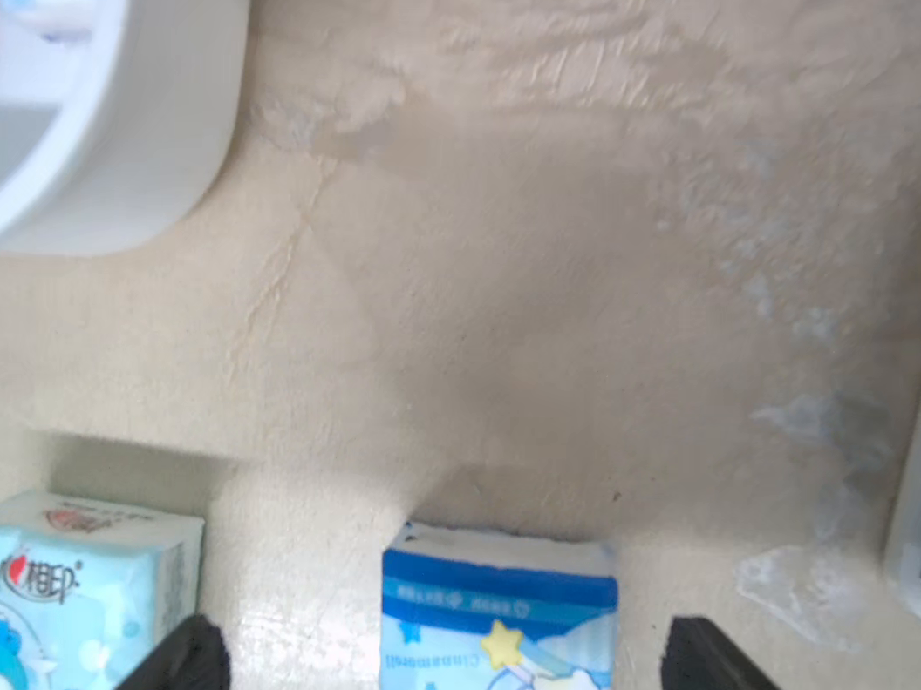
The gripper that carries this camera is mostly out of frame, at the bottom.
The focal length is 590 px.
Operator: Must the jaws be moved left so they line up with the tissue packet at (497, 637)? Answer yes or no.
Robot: No.
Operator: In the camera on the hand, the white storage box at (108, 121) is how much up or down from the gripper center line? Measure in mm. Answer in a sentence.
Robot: In the wrist view, the vertical jog that puts the tool tip in line with the white storage box is 71 millimetres up.
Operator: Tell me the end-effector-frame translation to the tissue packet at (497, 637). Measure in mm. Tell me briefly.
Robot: It's 11 millimetres right, 26 millimetres down and 23 millimetres forward.
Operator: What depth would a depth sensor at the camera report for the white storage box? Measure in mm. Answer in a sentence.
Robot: The white storage box has a depth from the camera of 105 millimetres.
